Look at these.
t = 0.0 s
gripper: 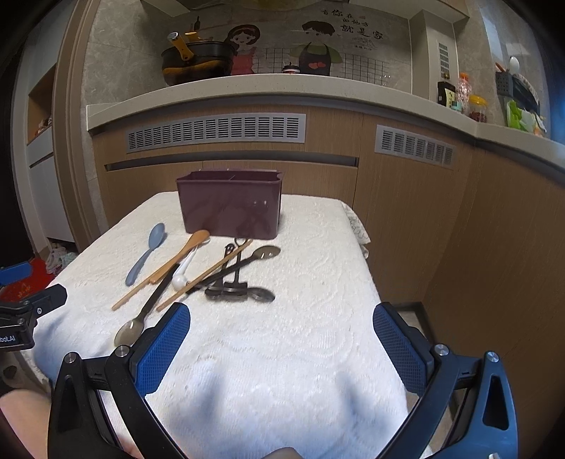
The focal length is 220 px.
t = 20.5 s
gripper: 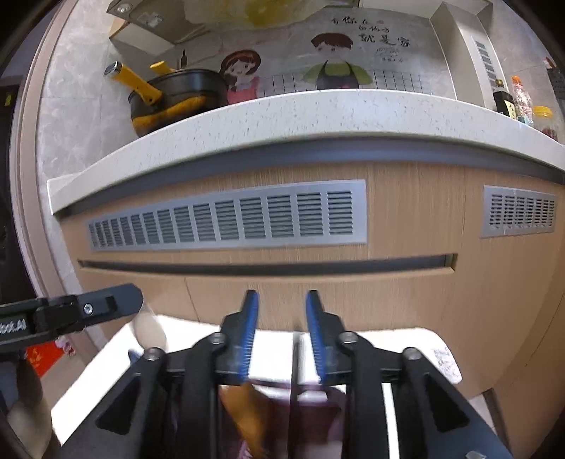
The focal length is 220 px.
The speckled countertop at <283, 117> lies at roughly 0.21 m from the camera.
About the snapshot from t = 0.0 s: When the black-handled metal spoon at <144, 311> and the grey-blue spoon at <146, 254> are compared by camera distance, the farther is the grey-blue spoon.
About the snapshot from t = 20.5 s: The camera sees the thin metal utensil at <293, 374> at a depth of 0.25 m.
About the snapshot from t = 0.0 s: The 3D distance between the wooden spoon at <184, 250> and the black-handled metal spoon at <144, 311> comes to 0.13 m.
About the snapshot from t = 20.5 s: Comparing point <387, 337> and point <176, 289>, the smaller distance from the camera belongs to point <387, 337>.
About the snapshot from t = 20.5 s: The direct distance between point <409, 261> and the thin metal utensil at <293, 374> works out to 0.22 m.
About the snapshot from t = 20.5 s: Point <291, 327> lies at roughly 0.33 m from the camera.
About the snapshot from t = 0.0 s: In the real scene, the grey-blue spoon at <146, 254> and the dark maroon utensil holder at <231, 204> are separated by 0.17 m, point to point.
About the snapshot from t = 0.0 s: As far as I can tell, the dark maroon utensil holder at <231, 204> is 0.35 m from the camera.
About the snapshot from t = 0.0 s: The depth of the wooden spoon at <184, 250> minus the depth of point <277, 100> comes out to -0.16 m.
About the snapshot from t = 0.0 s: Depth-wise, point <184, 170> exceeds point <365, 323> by 0.37 m.
